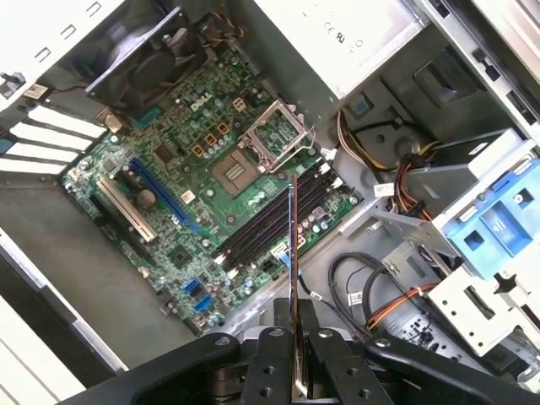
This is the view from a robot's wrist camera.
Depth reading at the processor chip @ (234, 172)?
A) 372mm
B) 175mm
A) 372mm

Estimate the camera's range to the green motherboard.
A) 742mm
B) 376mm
B) 376mm

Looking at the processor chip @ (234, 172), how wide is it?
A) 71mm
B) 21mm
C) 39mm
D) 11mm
C) 39mm

